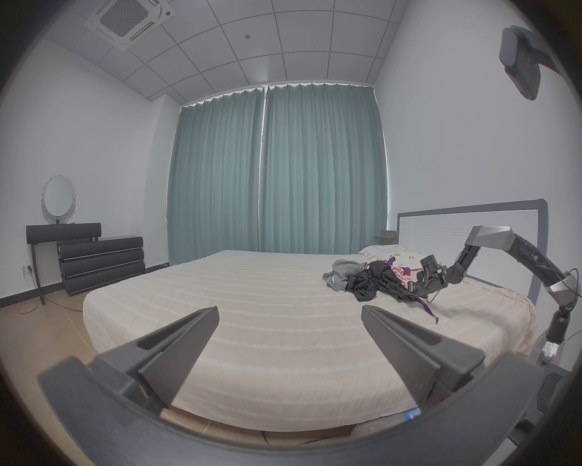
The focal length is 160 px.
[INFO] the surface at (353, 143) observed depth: 1849 mm.
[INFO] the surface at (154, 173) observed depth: 1848 mm.
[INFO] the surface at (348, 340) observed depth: 368 mm.
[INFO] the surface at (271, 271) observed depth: 994 mm.
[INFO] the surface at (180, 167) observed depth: 2112 mm.
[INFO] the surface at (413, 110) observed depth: 1029 mm.
